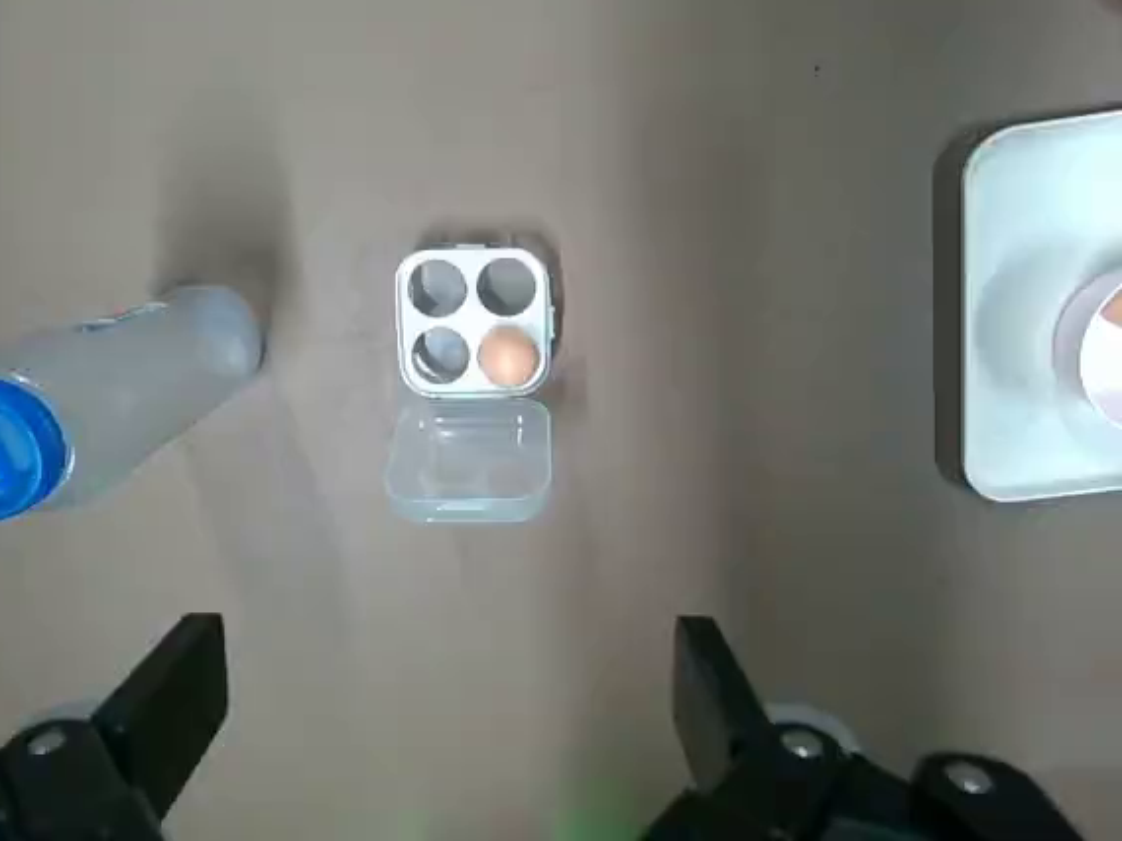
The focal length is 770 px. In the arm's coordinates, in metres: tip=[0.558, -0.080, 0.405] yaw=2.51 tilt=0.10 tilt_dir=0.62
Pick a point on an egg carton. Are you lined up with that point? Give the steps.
Egg carton: pixel (471, 320)
Where the gripper would land: (508, 335)
Error right in the image ≈ -0.026 m
Error up in the image ≈ 0.010 m
Image right, in the arm's axes = (cos(yaw), sin(yaw)) = (cos(2.51), sin(2.51)) = (-0.807, 0.590)
Image up, in the arm's axes = (-sin(yaw), cos(yaw)) = (-0.590, -0.807)
Move = error right * image right + error up * image up = -0.026 * (-0.807, 0.590) + 0.010 * (-0.590, -0.807) = (0.015, -0.023) m
Target = tip + move = (0.558, -0.080) + (0.015, -0.023) = (0.573, -0.103) m
Length of the move = sqrt(0.015^2 + (-0.023)^2) = 0.027 m
Lined up (within 0.02 m)? 0.027 >= 0.02, so no
